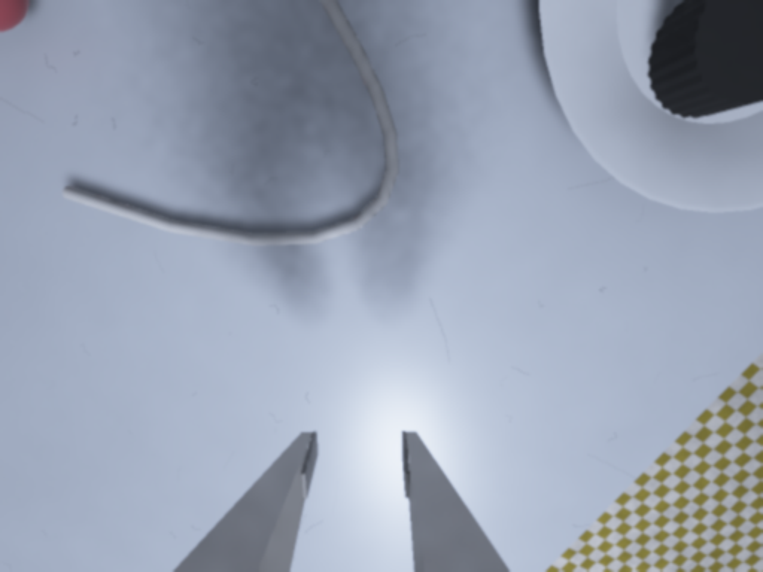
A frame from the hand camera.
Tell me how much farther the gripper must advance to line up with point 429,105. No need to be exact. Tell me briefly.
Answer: 2 inches or so.
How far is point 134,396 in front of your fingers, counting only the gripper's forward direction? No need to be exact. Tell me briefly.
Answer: Roughly 2 inches ahead of the tips.
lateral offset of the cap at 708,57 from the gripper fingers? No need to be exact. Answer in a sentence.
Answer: That's 5 inches to the right.
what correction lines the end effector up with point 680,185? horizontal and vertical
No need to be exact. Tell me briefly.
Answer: 6 inches to the right and 4 inches up.
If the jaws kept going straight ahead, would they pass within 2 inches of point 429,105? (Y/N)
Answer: N
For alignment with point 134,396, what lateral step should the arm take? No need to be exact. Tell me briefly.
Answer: 5 inches to the left, more or less.
